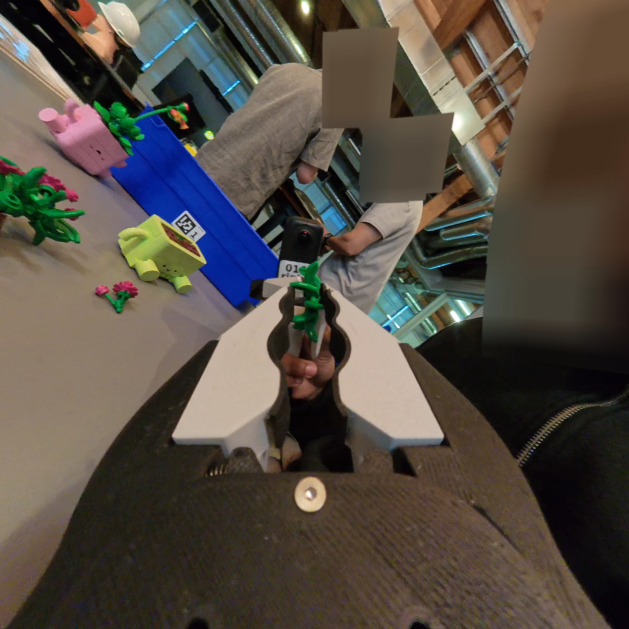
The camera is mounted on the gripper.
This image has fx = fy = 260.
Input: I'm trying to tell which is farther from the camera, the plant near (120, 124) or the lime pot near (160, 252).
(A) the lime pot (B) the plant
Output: (B) the plant
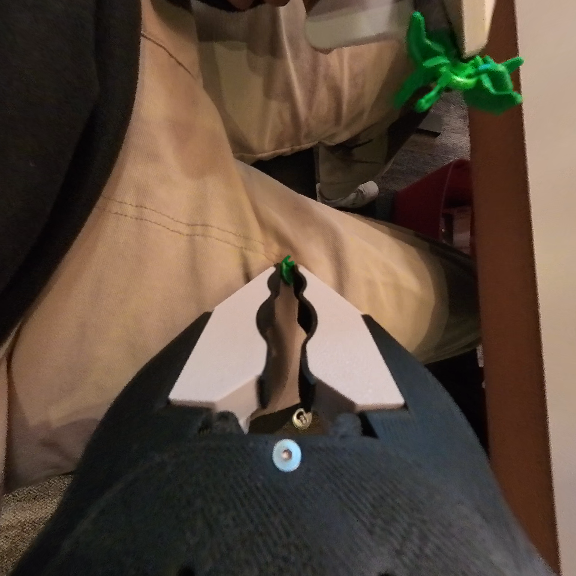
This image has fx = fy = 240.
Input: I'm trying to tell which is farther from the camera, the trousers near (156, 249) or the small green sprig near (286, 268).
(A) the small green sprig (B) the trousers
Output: (A) the small green sprig
